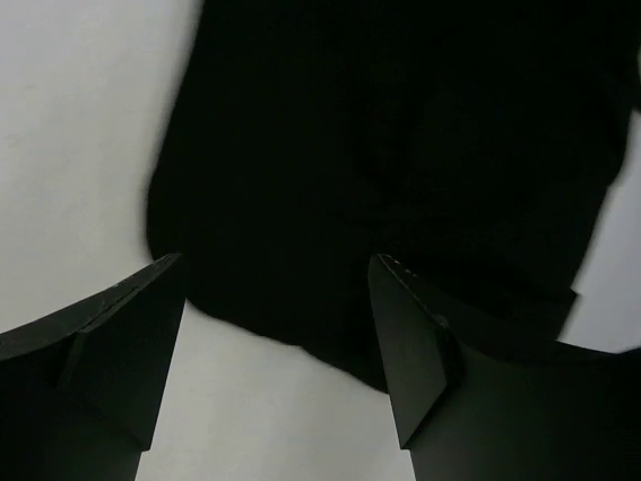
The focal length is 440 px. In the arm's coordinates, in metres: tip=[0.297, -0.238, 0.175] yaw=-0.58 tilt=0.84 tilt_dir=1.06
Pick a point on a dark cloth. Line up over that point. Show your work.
Dark cloth: pixel (401, 96)
Where the gripper would land: (298, 230)
Gap right in the image ≈ 0.070 m
Gap up in the image ≈ 0.090 m
Image right, in the arm's axes = (cos(yaw), sin(yaw)) = (cos(-0.58), sin(-0.58)) = (0.836, -0.548)
Image up, in the arm's axes = (-sin(yaw), cos(yaw)) = (0.548, 0.836)
Move = gap right · image right + gap up · image up = 0.070 · (0.836, -0.548) + 0.090 · (0.548, 0.836) = (0.108, 0.037) m
Target = tip + move = (0.297, -0.238) + (0.108, 0.037) = (0.405, -0.201) m
Length of the move = √(0.108² + 0.037²) = 0.114 m
Lined up before the move (within 0.02 m)? 0.114 ≥ 0.02, so no
